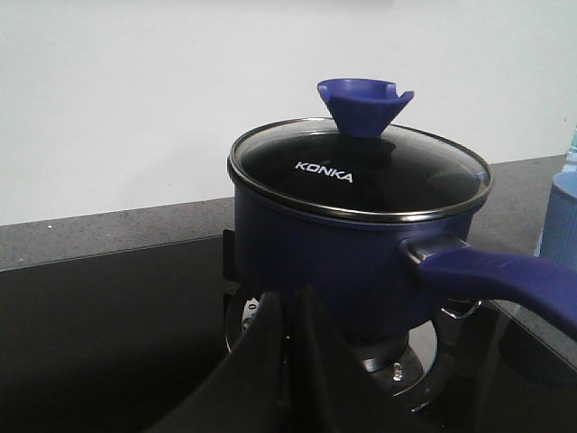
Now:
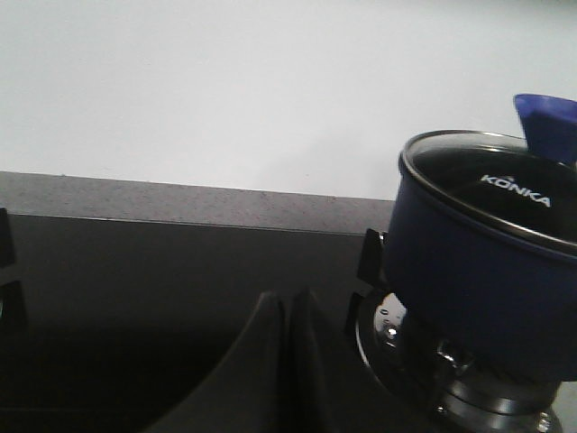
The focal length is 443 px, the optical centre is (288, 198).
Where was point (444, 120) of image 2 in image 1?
[291, 109]
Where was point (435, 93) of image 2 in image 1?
[277, 84]
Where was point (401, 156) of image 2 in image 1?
[229, 159]
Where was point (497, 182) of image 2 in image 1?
[308, 167]
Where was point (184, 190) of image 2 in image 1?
[32, 228]
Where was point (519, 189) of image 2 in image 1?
[327, 171]
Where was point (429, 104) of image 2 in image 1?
[273, 96]
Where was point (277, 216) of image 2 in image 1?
[142, 234]
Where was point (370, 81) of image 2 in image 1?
[210, 82]
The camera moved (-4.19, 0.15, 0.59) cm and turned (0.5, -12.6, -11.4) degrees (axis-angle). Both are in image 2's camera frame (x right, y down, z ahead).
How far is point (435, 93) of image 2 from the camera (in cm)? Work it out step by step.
In image 1: (277, 84)
Lens distortion: small
Corrected for the turn = (277, 84) rotated by (-0.5, 12.6, 11.4) degrees = (398, 95)
Disparity in x = 398 - 435 = -37 px
Pixels from centre = 398 - 288 = 110 px
Depth = (focal length · move right - pixels from centre · move ahead) / disparity = (443 · (-4.19) - 110 · 0.59) / (-37) = (-1856.17 - 64.9) / (-37) = -1921.07 / (-37) = 51.9 cm
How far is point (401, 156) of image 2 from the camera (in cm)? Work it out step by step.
In image 1: (229, 159)
Lens distortion: small
Corrected for the turn = (229, 159) rotated by (-0.5, 12.6, 11.4) degrees = (335, 162)
Disparity in x = 335 - 401 = -66 px
Pixels from centre = 335 - 288 = 47 px
Depth = (focal length · move right - pixels from centre · move ahead) / disparity = (443 · (-4.19) - 47 · 0.59) / (-66) = (-1856.17 - 27.73) / (-66) = -1883.9 / (-66) = 28.5 cm
